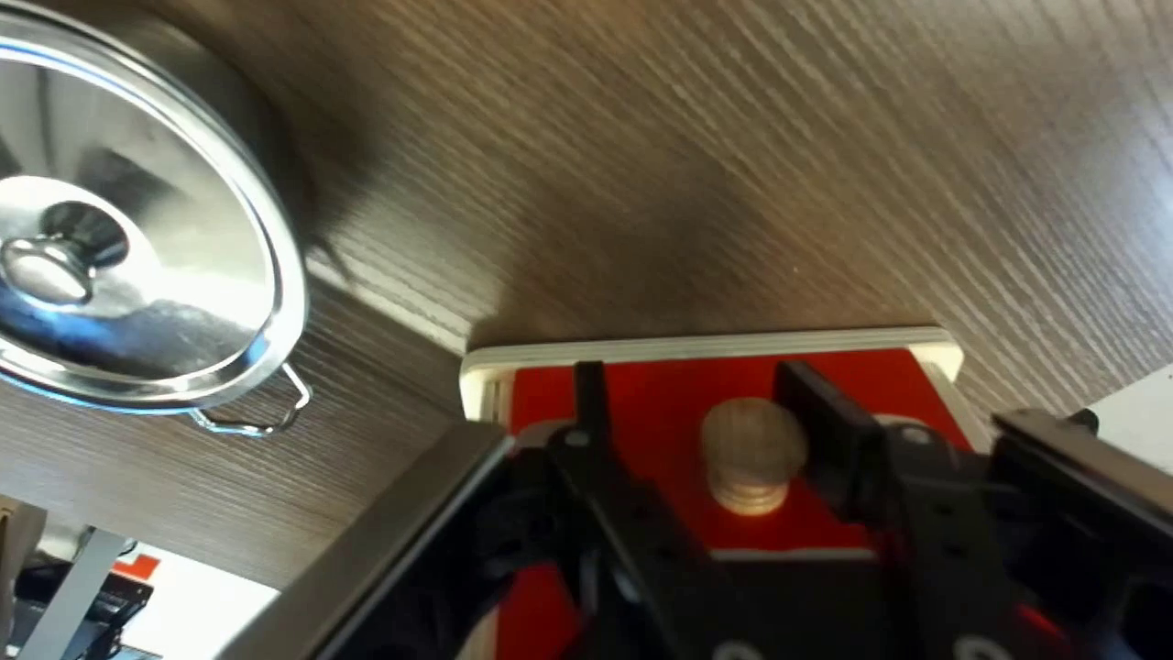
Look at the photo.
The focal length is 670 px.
* **required jaw opening for the round wooden knob (inches):** 0.9
* **depth of the metal pot (inches):** 5.9
